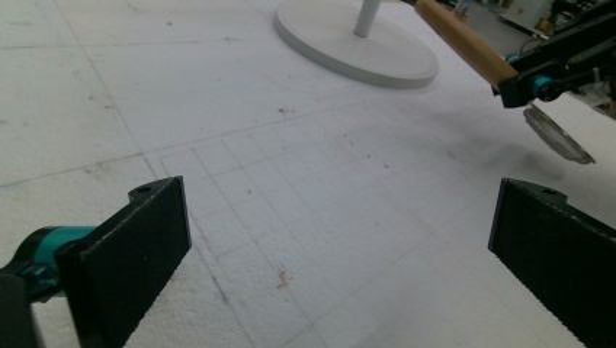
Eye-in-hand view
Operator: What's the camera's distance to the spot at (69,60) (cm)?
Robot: That's 21.6 cm.
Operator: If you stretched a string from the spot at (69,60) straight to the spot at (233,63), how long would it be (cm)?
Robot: Estimated: 11.8 cm.
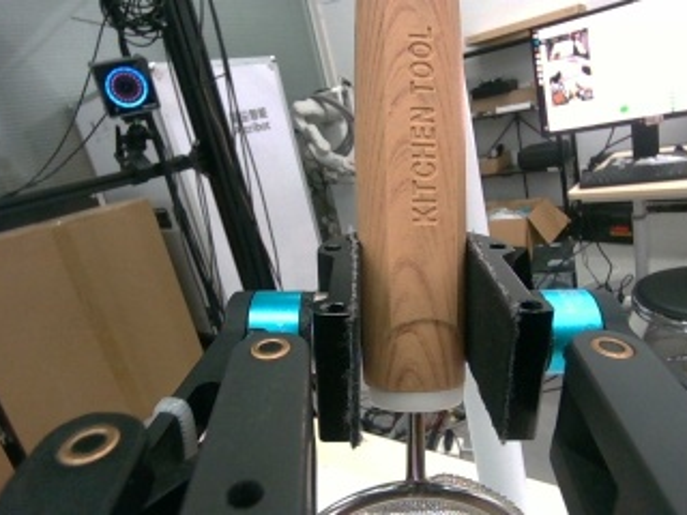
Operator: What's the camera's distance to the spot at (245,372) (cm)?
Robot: That's 6.5 cm.
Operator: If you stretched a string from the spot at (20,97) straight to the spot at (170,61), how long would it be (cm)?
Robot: Estimated: 186.8 cm.
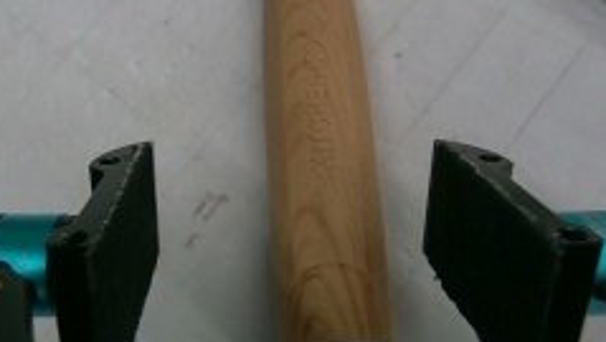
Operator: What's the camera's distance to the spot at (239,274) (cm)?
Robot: That's 12.4 cm.
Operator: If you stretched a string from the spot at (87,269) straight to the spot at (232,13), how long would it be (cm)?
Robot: Estimated: 10.5 cm.
